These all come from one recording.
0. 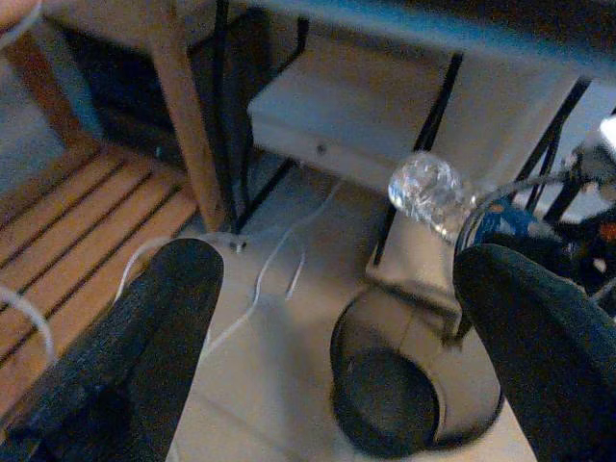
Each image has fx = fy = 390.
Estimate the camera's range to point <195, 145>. 0.73 m
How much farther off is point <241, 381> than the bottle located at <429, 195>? 0.45 m
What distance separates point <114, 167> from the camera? 0.92 m
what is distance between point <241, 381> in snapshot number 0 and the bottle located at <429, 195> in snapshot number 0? 0.61 m
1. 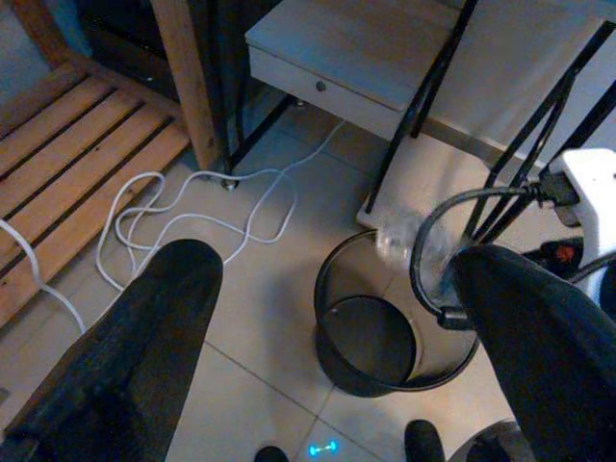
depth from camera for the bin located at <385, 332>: 0.80 m
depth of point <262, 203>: 0.93 m
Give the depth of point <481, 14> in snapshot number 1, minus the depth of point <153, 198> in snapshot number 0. -0.15 m
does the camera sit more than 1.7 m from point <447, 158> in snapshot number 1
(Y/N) N
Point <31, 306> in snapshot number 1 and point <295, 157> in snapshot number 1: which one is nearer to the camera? point <31, 306> in snapshot number 1
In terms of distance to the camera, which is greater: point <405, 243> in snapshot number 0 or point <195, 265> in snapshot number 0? point <405, 243> in snapshot number 0
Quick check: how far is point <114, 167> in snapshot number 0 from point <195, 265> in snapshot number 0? 0.96 m
